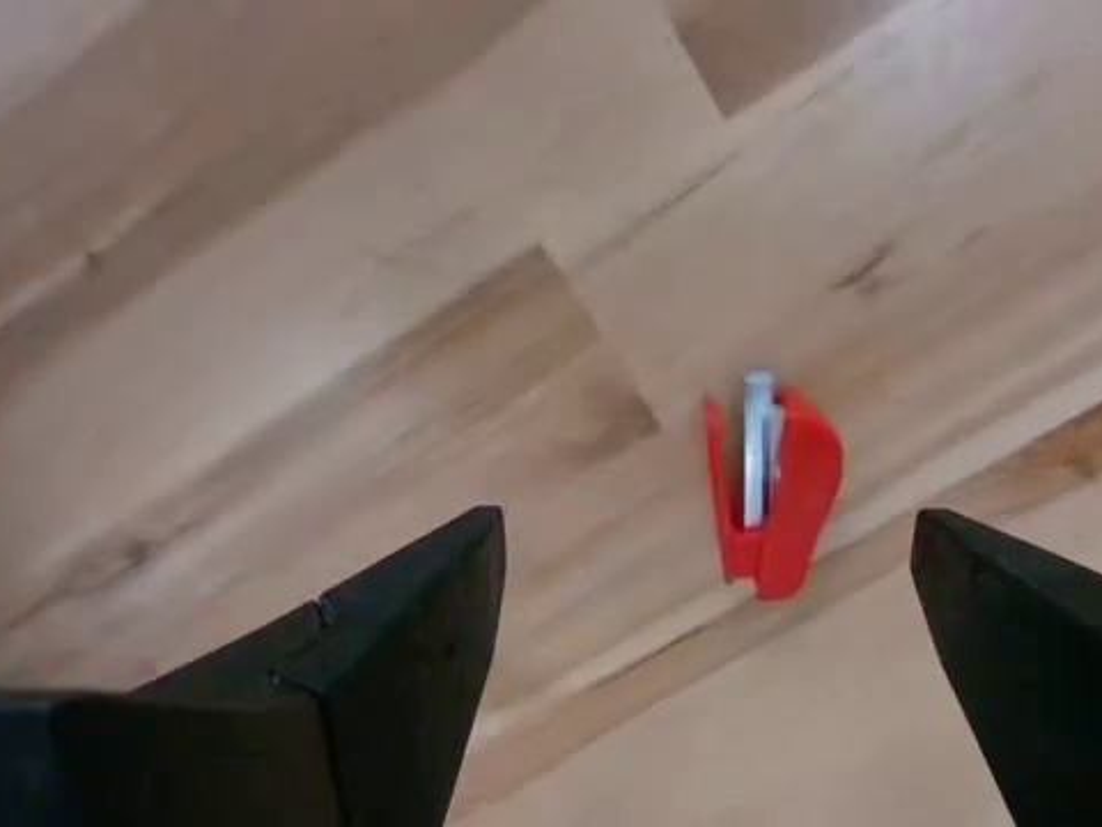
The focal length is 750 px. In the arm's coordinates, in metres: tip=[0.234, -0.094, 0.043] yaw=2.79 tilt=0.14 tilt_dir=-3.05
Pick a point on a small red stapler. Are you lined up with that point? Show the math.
Small red stapler: at (784, 497)
Going straight down, the gripper lands at: (660, 449)
Gap right in the picture ~ 0.021 m
Gap up in the picture ~ -0.005 m
Picture right, in the arm's axes = (cos(yaw), sin(yaw)) = (cos(2.79), sin(2.79)) = (-0.939, 0.344)
Picture up, in the arm's axes = (-sin(yaw), cos(yaw)) = (-0.344, -0.939)
Move = gap right * picture right + gap up * picture up = 0.021 * (-0.939, 0.344) + (-0.005) * (-0.344, -0.939) = (-0.018, 0.012) m
New position = tip + move = (0.234, -0.094) + (-0.018, 0.012) = (0.216, -0.082) m
Distance to move = sqrt((-0.018)**2 + 0.012**2) = 0.022 m
Lined up (within 0.02 m)? 0.022 >= 0.02, so no
